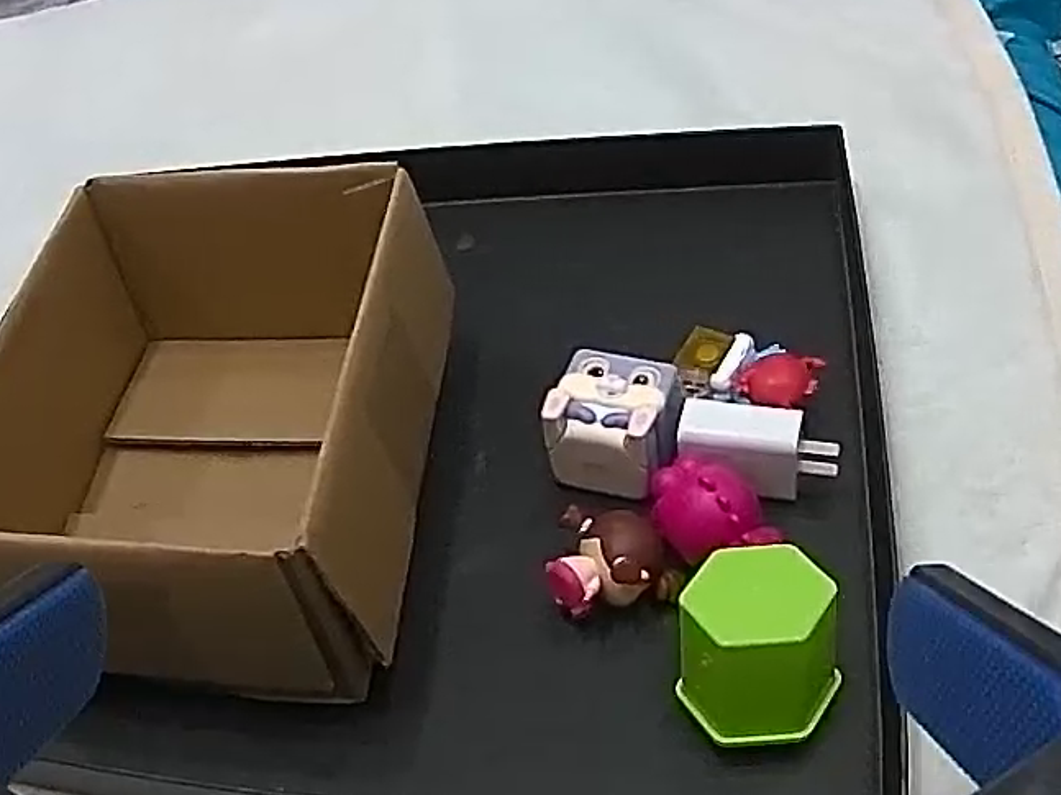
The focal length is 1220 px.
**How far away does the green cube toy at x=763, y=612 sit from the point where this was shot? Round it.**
Around 39 cm.

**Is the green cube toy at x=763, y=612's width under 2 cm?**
no

